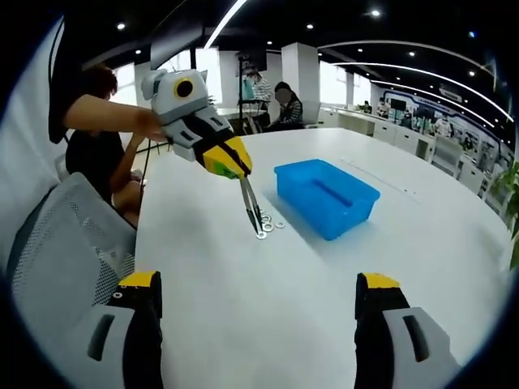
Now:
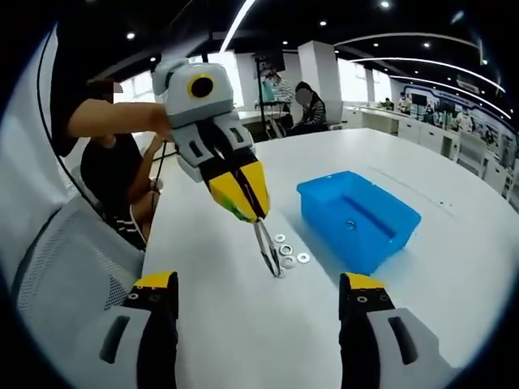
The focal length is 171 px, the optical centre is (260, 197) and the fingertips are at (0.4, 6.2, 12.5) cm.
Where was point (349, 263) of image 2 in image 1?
[320, 229]
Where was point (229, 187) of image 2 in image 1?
[220, 155]
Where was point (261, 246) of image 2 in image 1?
[246, 202]
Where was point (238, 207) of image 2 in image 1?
[229, 168]
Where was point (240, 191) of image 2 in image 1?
[229, 157]
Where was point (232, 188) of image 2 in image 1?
[222, 155]
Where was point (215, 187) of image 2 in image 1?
[208, 157]
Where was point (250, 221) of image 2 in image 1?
[238, 177]
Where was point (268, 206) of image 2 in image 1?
[251, 165]
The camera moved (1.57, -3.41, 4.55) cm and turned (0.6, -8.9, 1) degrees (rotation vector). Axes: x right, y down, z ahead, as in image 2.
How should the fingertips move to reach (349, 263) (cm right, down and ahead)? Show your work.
In image 1: (320, 229)
Lens distortion: too large to triangulate
Depth by eye: about 17.3 cm
Right of the camera: about 10.6 cm
Down from the camera: about 7.9 cm
Offset = (right, down, depth) - fingertips = (10.6, 7.9, 17.3) - (0.4, 6.2, 12.5) = (10.2, 1.7, 4.8) cm
Would the fingertips close on that exact spot? no
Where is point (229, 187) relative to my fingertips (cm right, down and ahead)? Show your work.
In image 1: (220, 155)
Lens distortion: small
Corrected for the turn = (220, 155) rotated by (-0.6, 8.9, -1) degrees = (247, 158)
Shift in y = 158 - 187 = -29 px
Pixels from centre = 158 - 197 = -39 px
Depth = (focal length * move down - pixels from centre * move ahead) / shift = (171 * (-3.41) - (-39) * 4.55) / (-29) = (-583.11 - (-177.45)) / (-29) = -405.66 / (-29) = 14.0 cm
Right of the camera = (x - centre x) * depth / focal length = (229 - 260) * 14.0 / 171 = -2.5 cm
Down from the camera = (y - centre y) * depth / focal length = (187 - 197) * 14.0 / 171 = -0.8 cm
Offset = (right, down, depth) - fingertips = (-2.5, -0.8, 14.0) - (0.4, 6.2, 12.5) = (-2.9, -7.0, 1.5) cm
Would the fingertips close on that exact spot? no
